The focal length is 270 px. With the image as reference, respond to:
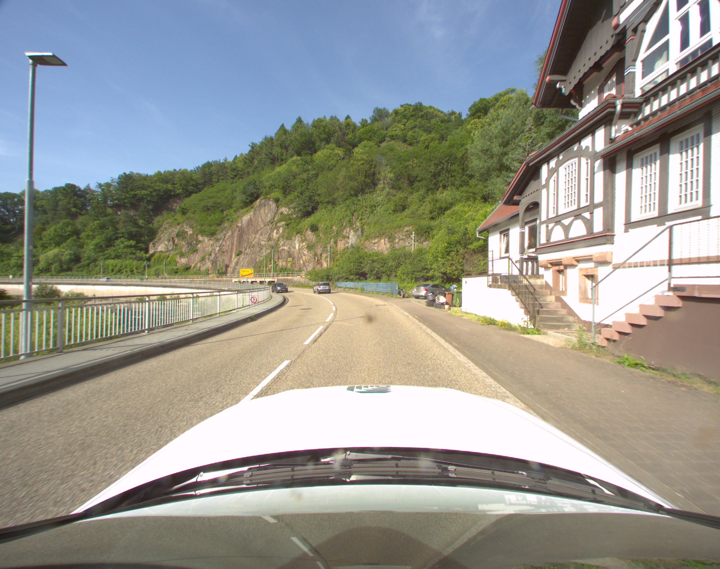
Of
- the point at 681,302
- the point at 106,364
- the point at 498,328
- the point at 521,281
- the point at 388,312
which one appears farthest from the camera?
the point at 388,312

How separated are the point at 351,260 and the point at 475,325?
3447 centimetres

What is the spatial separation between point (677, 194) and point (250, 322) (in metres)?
14.0

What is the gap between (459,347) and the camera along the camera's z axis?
5939 mm

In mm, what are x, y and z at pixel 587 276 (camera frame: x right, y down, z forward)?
(6027, -175, 7313)

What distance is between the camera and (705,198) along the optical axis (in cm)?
465

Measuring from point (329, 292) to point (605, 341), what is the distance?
109 ft

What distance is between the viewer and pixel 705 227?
466cm

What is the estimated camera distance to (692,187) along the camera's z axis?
4930mm

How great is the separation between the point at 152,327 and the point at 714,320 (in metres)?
12.8

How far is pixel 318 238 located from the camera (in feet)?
230

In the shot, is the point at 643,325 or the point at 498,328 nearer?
the point at 643,325

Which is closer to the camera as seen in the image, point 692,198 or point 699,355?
point 699,355

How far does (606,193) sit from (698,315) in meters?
3.67

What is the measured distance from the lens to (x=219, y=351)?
262 inches

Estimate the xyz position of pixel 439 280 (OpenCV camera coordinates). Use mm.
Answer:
(7872, -272, 28377)

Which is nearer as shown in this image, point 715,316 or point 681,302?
point 715,316

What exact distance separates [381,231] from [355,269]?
19653 millimetres

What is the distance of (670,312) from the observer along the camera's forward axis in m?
4.32

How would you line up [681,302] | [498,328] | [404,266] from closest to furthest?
[681,302] < [498,328] < [404,266]

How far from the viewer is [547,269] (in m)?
8.74

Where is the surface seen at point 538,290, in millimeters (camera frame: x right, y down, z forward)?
(5600, 236, 8691)

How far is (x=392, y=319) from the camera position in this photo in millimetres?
11286
